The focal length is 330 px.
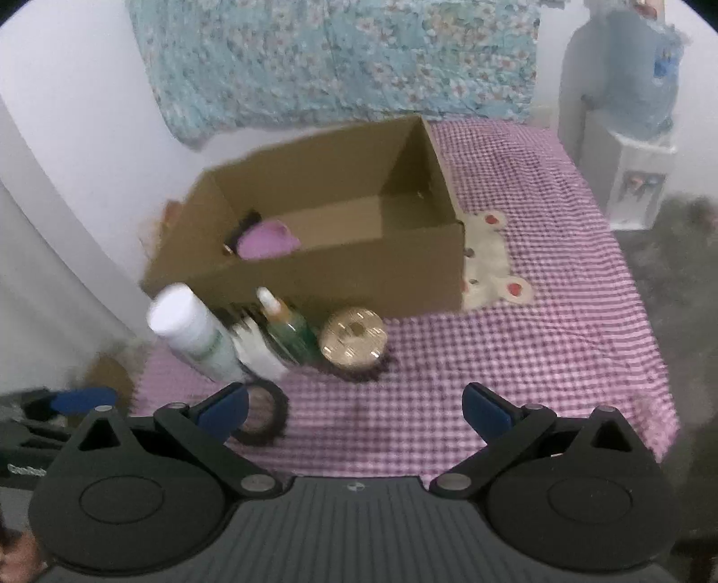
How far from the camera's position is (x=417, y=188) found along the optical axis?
0.42 m

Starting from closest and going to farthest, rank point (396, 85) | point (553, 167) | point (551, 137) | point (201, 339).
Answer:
point (201, 339), point (553, 167), point (551, 137), point (396, 85)

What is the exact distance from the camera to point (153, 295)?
0.962 feet

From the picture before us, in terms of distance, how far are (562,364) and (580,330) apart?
43 mm

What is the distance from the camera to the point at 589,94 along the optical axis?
714 millimetres

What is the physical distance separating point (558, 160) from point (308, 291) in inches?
16.72

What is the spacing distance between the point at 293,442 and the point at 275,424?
22mm

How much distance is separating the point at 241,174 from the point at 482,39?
0.81 meters

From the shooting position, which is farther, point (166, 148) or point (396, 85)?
point (166, 148)

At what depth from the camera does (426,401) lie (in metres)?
0.27

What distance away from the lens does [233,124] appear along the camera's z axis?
0.99m

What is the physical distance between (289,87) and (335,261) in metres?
0.91

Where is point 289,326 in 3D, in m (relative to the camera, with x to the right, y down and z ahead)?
(-0.055, 0.017, 0.274)

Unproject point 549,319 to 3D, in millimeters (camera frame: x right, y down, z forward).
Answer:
(182, 13, 279)

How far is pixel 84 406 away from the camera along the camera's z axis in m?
0.17

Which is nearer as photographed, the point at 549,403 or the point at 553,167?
the point at 549,403

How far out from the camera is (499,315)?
295 mm

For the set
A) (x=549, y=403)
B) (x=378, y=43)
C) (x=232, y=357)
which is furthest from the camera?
(x=378, y=43)

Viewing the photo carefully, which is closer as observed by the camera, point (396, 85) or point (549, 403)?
point (549, 403)

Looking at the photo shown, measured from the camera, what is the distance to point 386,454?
0.814 ft

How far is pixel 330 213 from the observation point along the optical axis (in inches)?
17.51

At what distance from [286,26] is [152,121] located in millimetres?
533

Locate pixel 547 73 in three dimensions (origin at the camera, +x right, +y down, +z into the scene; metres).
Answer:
(0.588, -0.715, 0.714)
